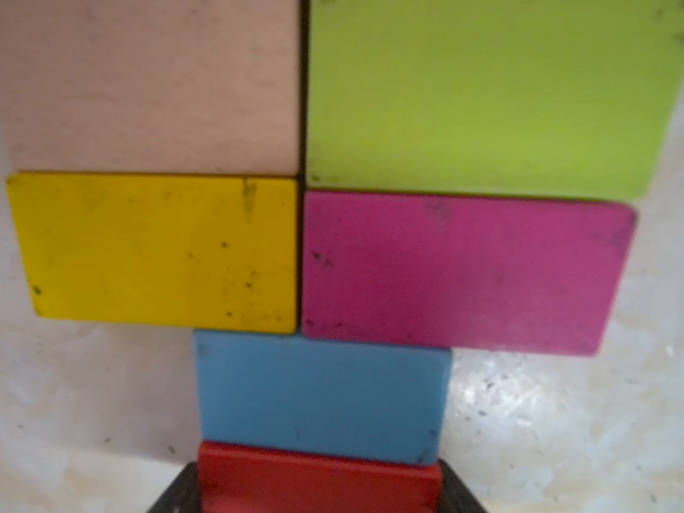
Taking its longest dimension, the magenta block located at (427, 269) measures about 6.0cm.
Width-wise, the magenta block located at (427, 269) comes in at 2.8cm.
Physically, the blue block located at (295, 393) is about 5.7cm in length.
The depth of the blue block located at (295, 393) is 7.6cm.
